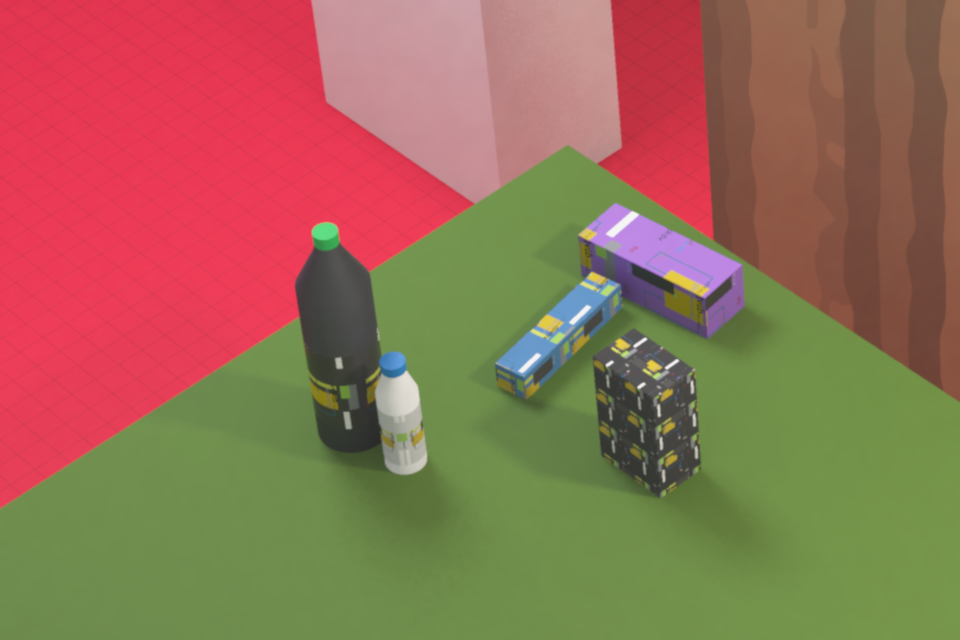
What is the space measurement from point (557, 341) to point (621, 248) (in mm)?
153

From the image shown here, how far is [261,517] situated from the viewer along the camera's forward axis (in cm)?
427.7

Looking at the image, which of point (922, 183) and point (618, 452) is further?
point (922, 183)

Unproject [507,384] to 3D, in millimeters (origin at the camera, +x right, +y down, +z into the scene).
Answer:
(33, 77, 4389)

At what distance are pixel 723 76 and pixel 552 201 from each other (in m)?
0.343

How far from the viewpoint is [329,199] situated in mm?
5862

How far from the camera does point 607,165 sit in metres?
5.866

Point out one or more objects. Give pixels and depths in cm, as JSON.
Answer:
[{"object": "bottle", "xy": [340, 343], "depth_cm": 422.3}]

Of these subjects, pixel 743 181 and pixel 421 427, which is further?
pixel 743 181

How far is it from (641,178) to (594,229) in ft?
4.429

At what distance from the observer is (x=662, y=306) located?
14.625 ft

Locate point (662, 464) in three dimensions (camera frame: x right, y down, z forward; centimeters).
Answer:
(20.9, 16.6, 421.3)

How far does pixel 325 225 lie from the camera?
417.2 cm

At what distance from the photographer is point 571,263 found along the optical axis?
4556mm

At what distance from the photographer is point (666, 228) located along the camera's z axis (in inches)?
176.60

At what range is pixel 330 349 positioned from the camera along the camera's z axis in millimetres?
4231

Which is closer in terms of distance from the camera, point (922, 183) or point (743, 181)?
point (922, 183)

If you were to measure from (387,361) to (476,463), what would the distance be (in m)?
0.184
